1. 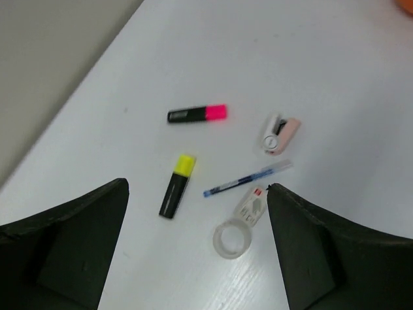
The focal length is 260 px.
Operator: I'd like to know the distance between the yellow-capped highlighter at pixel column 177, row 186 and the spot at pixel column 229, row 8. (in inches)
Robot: 14.6
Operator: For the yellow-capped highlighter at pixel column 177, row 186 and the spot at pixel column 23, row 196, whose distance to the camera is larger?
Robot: spot at pixel column 23, row 196
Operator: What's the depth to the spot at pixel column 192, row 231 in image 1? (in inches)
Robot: 15.5
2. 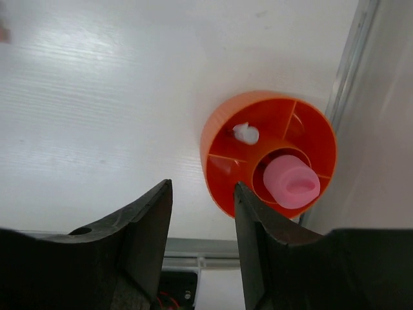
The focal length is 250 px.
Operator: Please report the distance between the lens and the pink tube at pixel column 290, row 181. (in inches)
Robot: 8.4
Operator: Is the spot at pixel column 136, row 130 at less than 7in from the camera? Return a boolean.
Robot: False
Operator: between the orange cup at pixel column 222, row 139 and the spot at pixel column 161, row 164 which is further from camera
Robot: spot at pixel column 161, row 164
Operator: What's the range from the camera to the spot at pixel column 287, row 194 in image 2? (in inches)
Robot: 8.4
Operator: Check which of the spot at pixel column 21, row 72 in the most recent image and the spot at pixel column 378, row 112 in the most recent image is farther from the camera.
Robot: spot at pixel column 378, row 112 in the most recent image
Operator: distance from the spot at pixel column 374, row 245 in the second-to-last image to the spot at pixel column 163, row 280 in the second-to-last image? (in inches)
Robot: 15.0
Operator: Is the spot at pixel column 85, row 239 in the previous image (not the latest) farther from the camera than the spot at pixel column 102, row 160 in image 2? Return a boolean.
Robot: False
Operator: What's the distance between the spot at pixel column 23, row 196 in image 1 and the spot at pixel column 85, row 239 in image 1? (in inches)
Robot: 20.5
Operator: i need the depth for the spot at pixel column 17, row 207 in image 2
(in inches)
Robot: 13.7
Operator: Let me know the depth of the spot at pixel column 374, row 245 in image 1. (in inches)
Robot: 2.2
